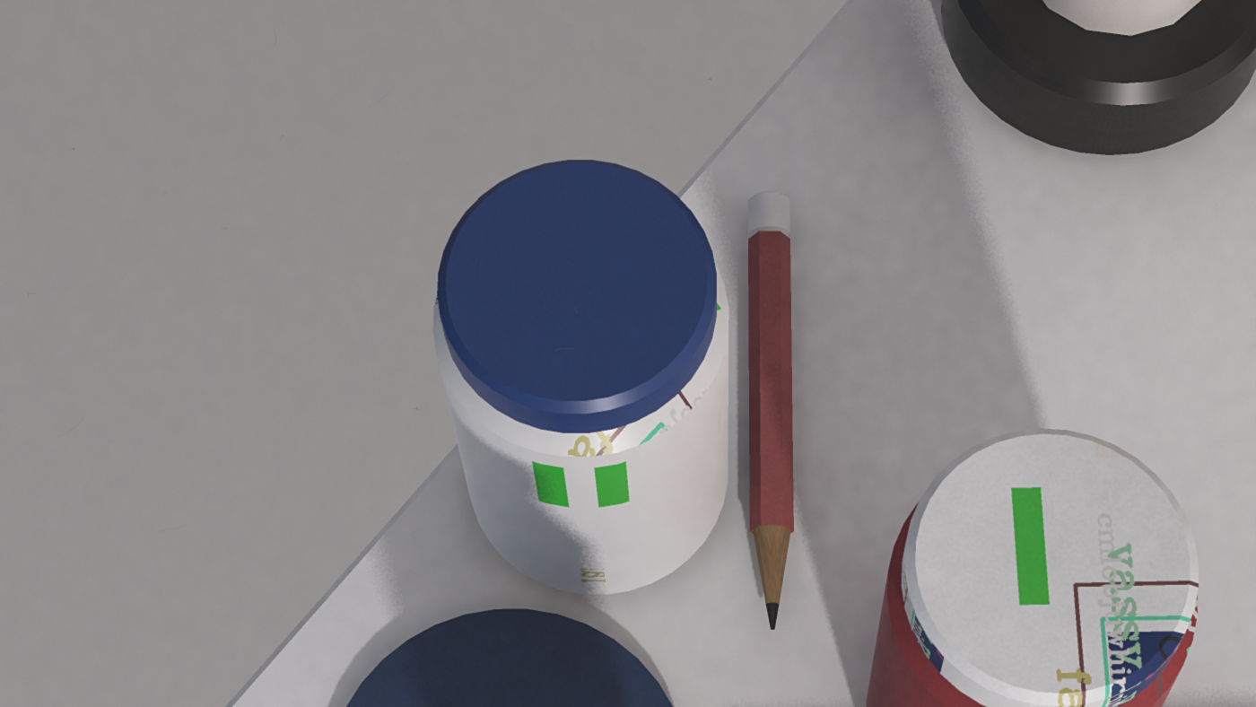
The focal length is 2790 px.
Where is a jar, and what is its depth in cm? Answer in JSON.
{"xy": [587, 373], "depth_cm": 57.8}
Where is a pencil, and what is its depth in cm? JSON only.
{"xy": [770, 389], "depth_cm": 69.2}
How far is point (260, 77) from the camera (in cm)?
175.1
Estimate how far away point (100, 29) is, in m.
1.77
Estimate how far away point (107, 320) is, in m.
1.69
